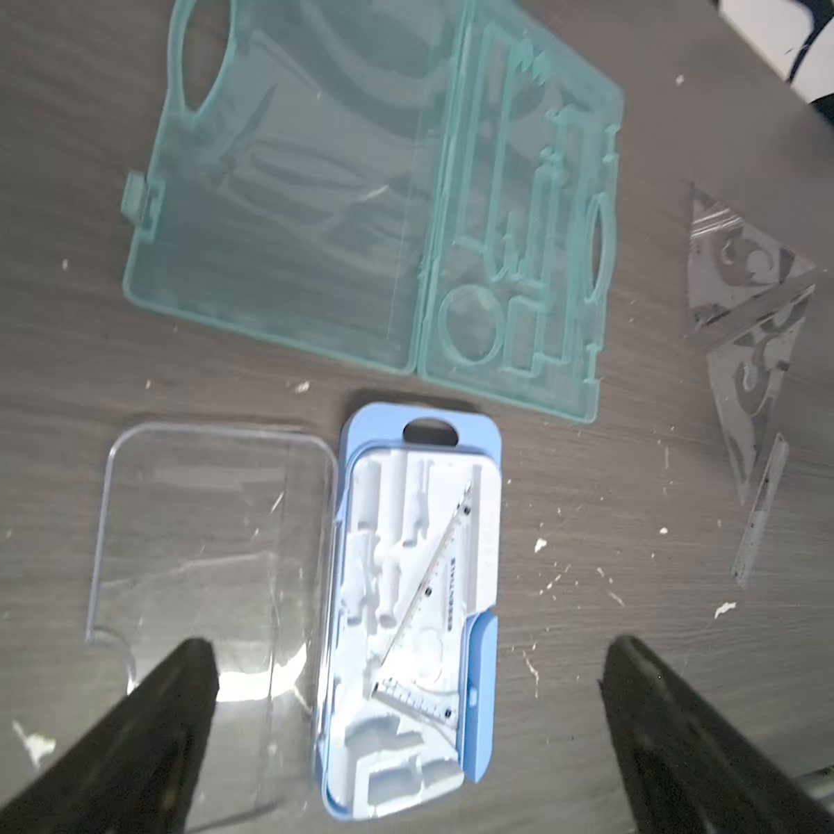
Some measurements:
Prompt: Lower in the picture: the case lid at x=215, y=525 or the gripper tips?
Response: The gripper tips

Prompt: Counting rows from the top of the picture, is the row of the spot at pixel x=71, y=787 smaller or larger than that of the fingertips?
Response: Larger

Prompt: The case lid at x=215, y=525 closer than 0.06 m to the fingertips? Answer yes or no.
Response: No

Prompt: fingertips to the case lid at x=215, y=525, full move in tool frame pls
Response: Left 0.087 m, down 0.063 m, forward 0.114 m

